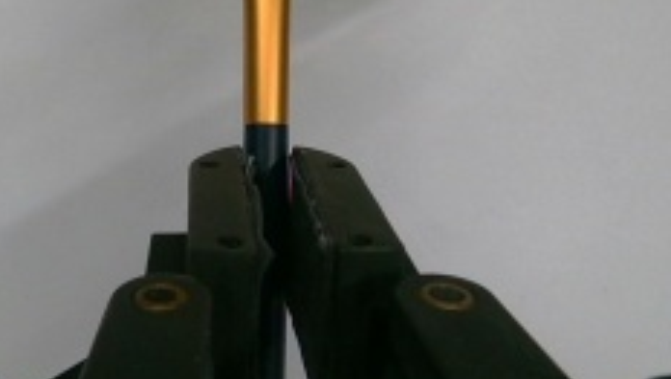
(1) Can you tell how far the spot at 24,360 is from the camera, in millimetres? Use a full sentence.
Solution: From the viewpoint of this photo, the spot at 24,360 is 130 millimetres away.
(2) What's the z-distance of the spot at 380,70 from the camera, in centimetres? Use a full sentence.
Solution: In this image, the depth of the spot at 380,70 is roughly 17.0 centimetres.
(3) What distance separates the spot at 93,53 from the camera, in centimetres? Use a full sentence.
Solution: From where the picture was taken, the spot at 93,53 is about 15.2 centimetres away.
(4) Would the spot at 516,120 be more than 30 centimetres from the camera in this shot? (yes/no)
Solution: no
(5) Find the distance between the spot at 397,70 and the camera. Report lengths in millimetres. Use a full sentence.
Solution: In camera coordinates, the spot at 397,70 has a depth of 171 millimetres.
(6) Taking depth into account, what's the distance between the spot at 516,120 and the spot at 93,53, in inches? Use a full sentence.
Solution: The 3D distance between the spot at 516,120 and the spot at 93,53 comes to 4.4 inches.
